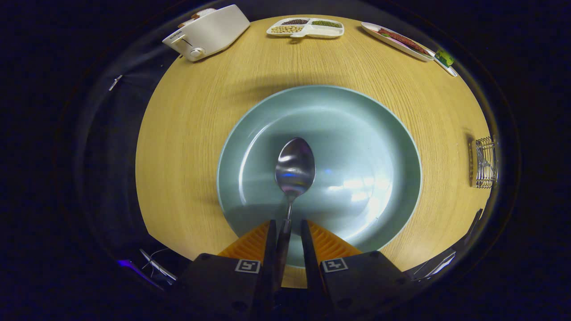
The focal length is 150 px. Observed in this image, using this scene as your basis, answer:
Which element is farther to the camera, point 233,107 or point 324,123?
point 233,107

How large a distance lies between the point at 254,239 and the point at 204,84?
11.47 inches

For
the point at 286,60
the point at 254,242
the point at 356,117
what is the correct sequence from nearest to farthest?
the point at 254,242 → the point at 356,117 → the point at 286,60

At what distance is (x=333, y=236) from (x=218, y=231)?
0.529 ft

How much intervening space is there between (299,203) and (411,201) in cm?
12.3

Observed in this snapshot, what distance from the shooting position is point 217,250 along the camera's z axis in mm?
175

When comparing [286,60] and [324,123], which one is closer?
[324,123]

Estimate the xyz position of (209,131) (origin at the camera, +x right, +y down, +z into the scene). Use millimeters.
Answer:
(-114, -58, 184)

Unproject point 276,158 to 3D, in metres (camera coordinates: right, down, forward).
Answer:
(-0.013, -0.010, 0.154)

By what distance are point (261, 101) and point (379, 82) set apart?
0.169 metres

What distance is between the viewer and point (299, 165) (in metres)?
0.137

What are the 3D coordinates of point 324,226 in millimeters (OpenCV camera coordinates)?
(38, 75, 144)

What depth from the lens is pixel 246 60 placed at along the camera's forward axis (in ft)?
0.603

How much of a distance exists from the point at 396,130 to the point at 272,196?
15.7 centimetres

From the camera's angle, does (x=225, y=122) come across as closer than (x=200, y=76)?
Yes

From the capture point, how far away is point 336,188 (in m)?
0.146

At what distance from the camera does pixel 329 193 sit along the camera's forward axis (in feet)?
0.484

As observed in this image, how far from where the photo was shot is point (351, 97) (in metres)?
0.124

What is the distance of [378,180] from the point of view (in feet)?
0.444

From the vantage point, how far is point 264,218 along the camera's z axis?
15.4 centimetres

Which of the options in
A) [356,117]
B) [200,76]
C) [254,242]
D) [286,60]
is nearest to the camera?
[254,242]

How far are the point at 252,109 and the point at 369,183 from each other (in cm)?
15.0

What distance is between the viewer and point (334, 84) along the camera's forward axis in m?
0.156
